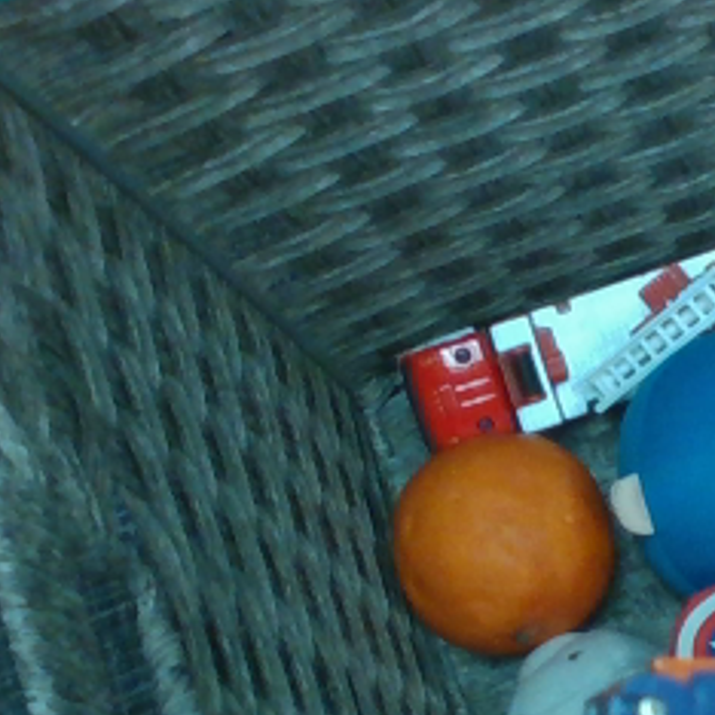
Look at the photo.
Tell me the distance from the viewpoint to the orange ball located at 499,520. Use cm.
~35.4 cm.

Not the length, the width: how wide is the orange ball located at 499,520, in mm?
~44 mm.

